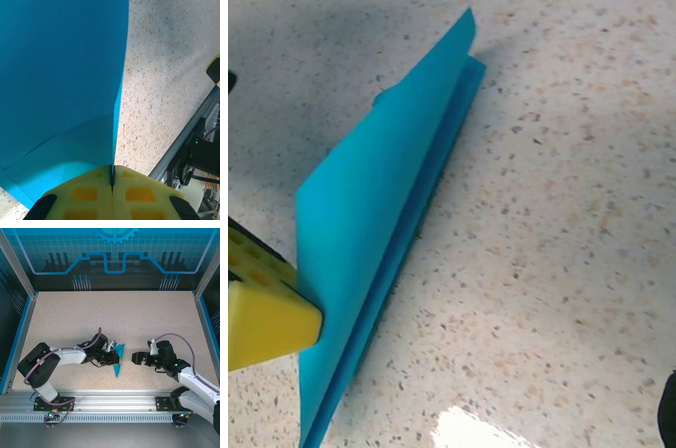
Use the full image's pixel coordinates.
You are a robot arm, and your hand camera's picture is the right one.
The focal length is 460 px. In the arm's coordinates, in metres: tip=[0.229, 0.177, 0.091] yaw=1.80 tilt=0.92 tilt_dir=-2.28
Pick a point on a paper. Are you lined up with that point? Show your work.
Paper: at (378, 218)
Spot straight below the gripper: (587, 373)
Gap right in the image ~ -0.061 m
Gap up in the image ~ 0.058 m
Image right, in the arm's axes = (cos(yaw), sin(yaw)) = (cos(1.80), sin(1.80)) = (-0.227, 0.974)
Image up, in the arm's axes = (-sin(yaw), cos(yaw)) = (-0.974, -0.227)
Move = gap right * image right + gap up * image up = -0.061 * (-0.227, 0.974) + 0.058 * (-0.974, -0.227) = (-0.043, -0.073) m
New position = tip + move = (0.229, 0.177) + (-0.043, -0.073) = (0.186, 0.104) m
Length of the move = sqrt((-0.043)**2 + (-0.073)**2) = 0.085 m
Lined up (within 0.02 m)? 0.085 >= 0.02, so no
